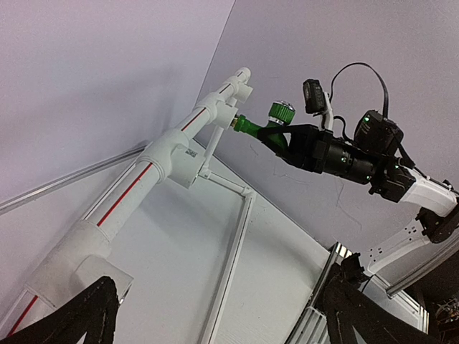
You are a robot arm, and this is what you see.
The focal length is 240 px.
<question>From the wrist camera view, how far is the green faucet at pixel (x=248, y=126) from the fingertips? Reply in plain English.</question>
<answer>Distance is 0.291 m.</answer>
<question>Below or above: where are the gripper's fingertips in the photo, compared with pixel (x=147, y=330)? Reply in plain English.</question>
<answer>In the photo, the gripper's fingertips are above pixel (x=147, y=330).</answer>
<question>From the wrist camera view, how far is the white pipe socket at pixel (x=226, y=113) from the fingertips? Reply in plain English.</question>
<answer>Distance is 0.290 m.</answer>
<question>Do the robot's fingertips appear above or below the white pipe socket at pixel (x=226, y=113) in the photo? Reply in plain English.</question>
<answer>In the photo, the robot's fingertips are below the white pipe socket at pixel (x=226, y=113).</answer>
